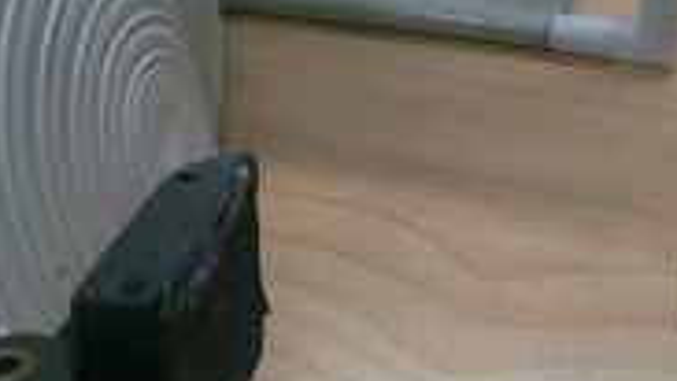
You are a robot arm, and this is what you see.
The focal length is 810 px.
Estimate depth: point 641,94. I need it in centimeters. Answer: 21.3 centimeters
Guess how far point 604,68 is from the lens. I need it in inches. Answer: 8.8 inches
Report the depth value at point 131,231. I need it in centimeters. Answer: 8.4 centimeters
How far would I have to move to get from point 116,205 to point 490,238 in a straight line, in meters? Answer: 0.088 meters
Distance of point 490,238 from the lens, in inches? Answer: 7.8 inches
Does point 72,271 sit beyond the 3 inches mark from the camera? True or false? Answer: True
